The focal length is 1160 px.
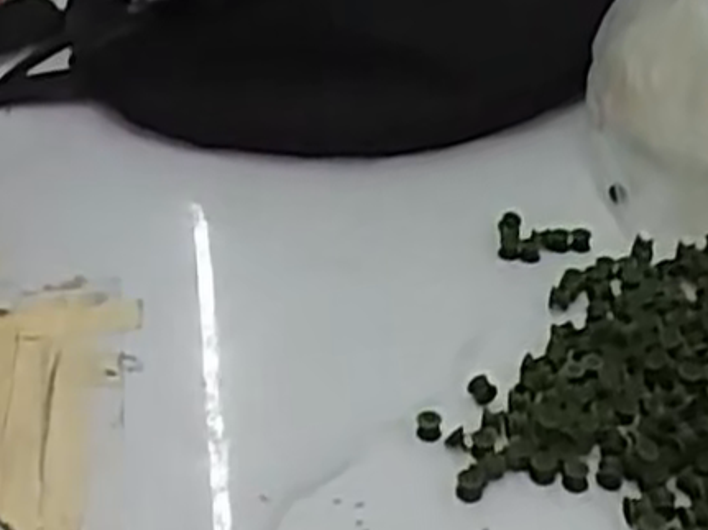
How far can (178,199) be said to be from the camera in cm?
44.9

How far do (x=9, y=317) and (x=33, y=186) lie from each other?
3.66 inches

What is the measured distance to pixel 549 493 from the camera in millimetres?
338

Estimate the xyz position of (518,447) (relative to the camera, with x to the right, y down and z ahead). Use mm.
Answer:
(47, 52, 343)

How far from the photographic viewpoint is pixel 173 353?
37.9 centimetres

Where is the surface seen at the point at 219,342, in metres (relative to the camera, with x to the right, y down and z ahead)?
(-0.045, 0.025, 0.384)

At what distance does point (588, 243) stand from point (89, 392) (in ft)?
0.604

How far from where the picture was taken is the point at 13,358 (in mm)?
377

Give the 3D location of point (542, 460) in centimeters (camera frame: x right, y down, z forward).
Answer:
(5.4, 5.6, 34.1)

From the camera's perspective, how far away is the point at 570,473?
1.111 feet

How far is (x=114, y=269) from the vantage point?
0.421 m

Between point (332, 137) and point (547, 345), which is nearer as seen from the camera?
point (547, 345)

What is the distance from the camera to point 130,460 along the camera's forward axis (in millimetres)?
345

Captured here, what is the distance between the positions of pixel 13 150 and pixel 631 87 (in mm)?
251

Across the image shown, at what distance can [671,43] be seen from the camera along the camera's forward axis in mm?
406

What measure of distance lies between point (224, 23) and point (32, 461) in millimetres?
194

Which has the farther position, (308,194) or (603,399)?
(308,194)

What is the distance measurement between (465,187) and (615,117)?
6.6 centimetres

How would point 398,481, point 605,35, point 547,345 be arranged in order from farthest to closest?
point 605,35 > point 547,345 > point 398,481

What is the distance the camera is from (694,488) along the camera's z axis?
330 millimetres

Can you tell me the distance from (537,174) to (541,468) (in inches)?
6.49

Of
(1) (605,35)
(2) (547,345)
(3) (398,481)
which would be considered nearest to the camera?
(3) (398,481)

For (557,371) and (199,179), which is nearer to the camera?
(557,371)
